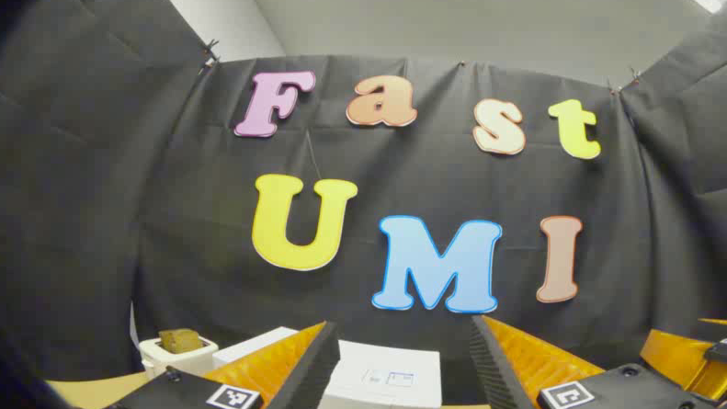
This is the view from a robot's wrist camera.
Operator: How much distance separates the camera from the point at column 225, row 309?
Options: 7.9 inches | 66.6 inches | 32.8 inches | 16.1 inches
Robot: 32.8 inches
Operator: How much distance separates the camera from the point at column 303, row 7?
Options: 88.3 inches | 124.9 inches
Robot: 88.3 inches
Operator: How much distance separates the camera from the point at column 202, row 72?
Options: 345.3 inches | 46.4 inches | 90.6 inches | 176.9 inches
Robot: 46.4 inches
